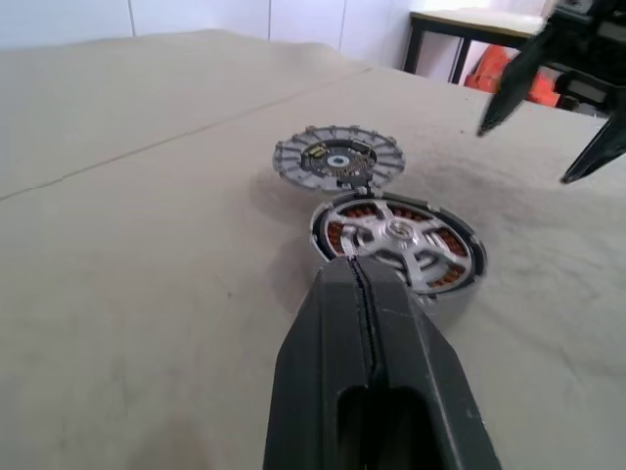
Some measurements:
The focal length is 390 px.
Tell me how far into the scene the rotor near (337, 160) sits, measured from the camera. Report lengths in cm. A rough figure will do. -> approximately 26cm
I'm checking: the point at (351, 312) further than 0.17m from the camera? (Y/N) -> N
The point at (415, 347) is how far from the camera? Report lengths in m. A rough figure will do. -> approximately 0.06m
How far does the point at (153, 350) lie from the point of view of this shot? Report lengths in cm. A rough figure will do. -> approximately 15cm
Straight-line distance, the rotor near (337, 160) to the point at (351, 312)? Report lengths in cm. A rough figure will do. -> approximately 21cm
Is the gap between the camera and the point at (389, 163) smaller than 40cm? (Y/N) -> Y
